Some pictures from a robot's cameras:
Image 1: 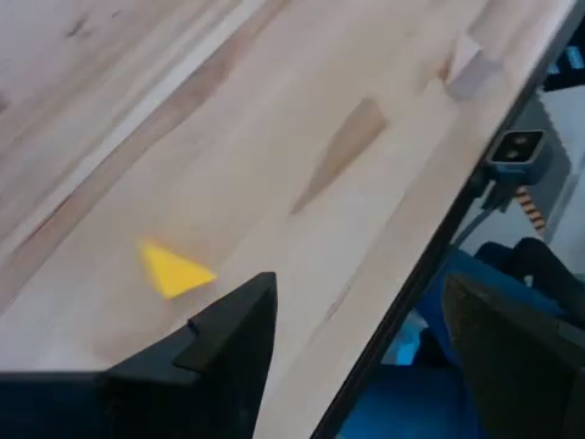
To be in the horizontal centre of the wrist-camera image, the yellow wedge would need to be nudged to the right.
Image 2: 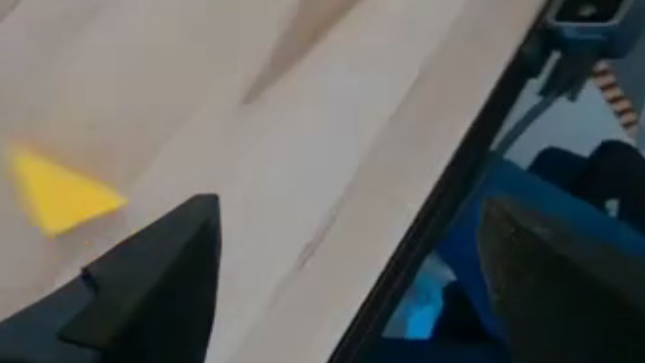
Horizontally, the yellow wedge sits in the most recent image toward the left.
